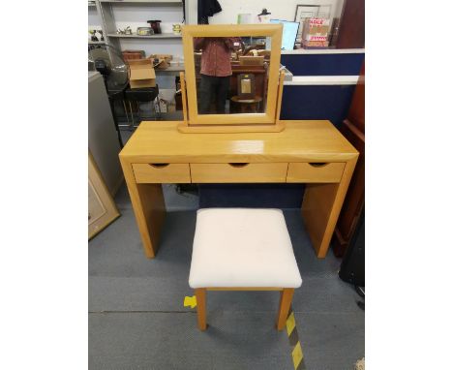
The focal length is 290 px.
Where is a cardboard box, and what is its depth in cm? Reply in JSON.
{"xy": [141, 74], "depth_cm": 305.4}
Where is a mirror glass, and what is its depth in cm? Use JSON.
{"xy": [231, 74], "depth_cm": 163.5}
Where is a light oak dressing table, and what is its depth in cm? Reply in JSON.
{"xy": [238, 150], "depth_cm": 142.2}
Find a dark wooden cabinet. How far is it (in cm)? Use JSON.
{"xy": [359, 173], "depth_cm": 156.1}
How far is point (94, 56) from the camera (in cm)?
237.1
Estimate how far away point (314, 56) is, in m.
1.992
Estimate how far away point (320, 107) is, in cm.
174.6
